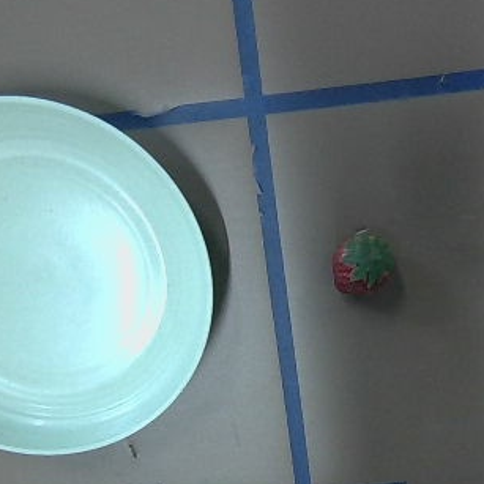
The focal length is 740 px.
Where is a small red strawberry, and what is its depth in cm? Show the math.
Position in the image: (361, 262)
Endpoints: (337, 288), (384, 242)
Size in the image = sqrt((384 - 337)**2 + (288 - 242)**2) = 66 px
Physical size ~ 3.6 cm
Depth = focal length * physical size / size in the image = 740 * 3.6 / 66 = 40.4 cm
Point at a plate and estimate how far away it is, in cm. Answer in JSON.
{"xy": [29, 286], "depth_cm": 41.3}
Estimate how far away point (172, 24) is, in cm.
37.7
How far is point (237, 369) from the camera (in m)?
0.434
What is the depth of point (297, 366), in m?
0.434
